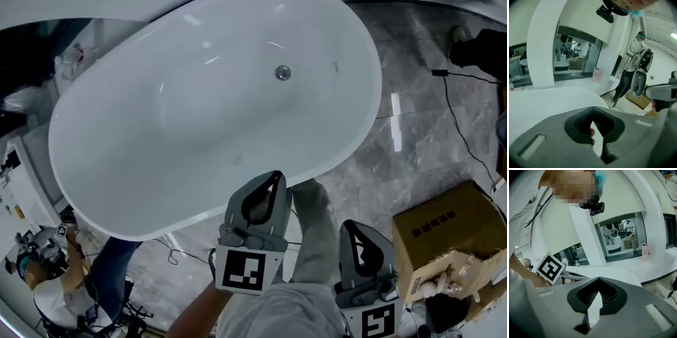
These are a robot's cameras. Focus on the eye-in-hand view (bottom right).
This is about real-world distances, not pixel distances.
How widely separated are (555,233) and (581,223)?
855mm

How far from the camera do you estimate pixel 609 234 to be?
2.992ft

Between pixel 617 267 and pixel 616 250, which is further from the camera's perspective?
pixel 616 250

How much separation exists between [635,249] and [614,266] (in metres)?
0.637

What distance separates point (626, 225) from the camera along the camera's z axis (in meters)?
0.719

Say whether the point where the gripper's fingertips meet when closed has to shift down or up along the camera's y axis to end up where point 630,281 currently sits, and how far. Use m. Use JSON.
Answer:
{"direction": "down", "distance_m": 0.205}

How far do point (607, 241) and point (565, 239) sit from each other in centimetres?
87.5

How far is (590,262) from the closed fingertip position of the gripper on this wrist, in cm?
64.3

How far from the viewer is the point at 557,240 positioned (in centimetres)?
106.3

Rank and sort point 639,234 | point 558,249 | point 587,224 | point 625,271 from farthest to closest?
point 558,249 > point 639,234 > point 587,224 > point 625,271

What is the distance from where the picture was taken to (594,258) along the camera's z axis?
2.277 ft

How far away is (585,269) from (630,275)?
594 millimetres

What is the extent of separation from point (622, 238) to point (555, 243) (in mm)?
1560

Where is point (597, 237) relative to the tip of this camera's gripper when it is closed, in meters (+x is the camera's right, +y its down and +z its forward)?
(0.054, -0.295, 0.597)

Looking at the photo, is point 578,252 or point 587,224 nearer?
point 587,224

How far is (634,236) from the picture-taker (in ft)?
2.405

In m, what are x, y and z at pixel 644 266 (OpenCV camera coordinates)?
(0.664, 0.175, 0.445)

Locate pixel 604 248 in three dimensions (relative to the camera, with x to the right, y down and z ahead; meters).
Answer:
(0.241, -0.120, 1.007)

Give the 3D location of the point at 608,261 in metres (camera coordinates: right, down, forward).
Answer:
(0.296, 0.137, 0.913)

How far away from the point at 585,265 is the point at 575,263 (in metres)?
0.439

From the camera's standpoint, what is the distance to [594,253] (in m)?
0.666

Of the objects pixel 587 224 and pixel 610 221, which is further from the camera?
pixel 610 221

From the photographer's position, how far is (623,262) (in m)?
0.720

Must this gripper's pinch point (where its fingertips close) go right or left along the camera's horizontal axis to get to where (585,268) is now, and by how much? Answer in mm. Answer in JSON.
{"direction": "left", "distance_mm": 128}

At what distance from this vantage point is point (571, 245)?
0.944m

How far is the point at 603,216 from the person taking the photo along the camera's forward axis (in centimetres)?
56.5

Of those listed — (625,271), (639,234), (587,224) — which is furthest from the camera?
(639,234)
